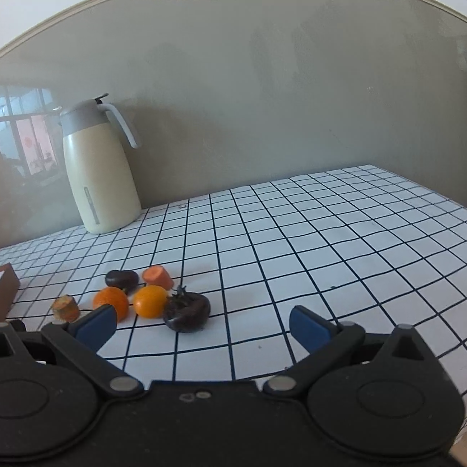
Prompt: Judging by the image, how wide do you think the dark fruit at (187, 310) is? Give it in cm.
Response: ~4 centimeters

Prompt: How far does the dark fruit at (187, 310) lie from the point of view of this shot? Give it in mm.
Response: ~228 millimeters

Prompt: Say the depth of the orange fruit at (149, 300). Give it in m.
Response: ~0.25 meters

